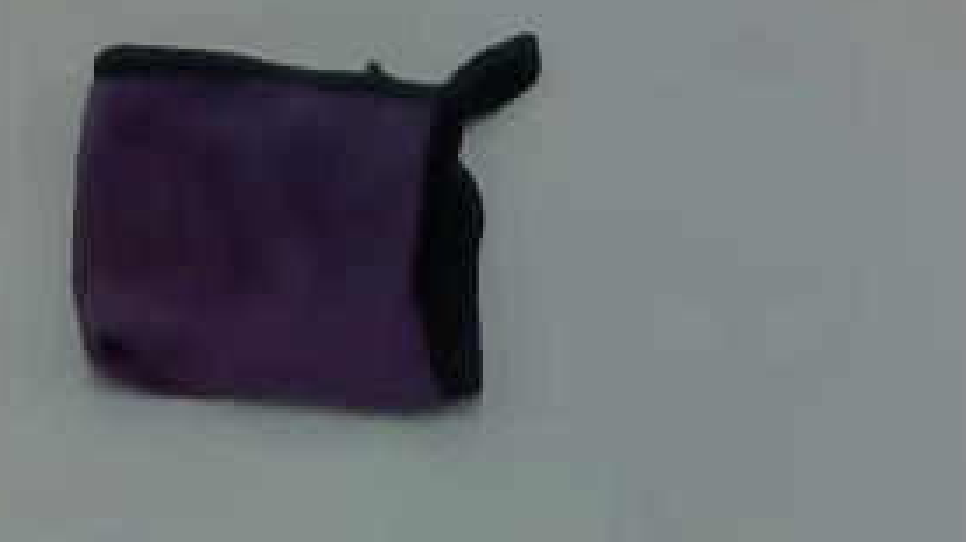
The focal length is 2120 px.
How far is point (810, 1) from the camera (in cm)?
64.6
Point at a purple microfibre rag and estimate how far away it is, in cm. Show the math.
Position in the image: (281, 225)
Endpoints: (78, 223), (481, 223)
Size in the image = 481 - 78 = 403 px
Actual size ~ 10.9 cm
Depth = focal length * actual size / size in the image = 2120 * 10.9 / 403 = 57.3 cm
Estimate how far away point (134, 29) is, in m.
0.634
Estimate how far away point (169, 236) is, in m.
0.569
